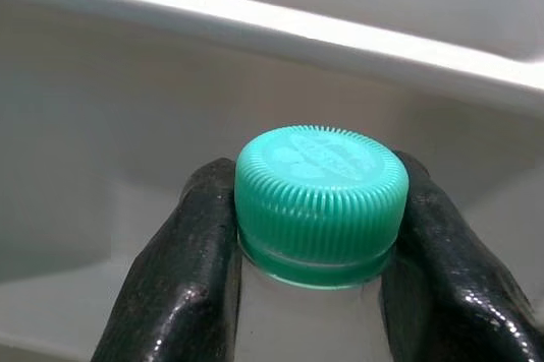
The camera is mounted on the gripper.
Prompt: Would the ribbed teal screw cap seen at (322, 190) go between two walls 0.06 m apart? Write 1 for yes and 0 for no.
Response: 1

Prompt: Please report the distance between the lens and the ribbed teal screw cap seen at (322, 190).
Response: About 0.064 m

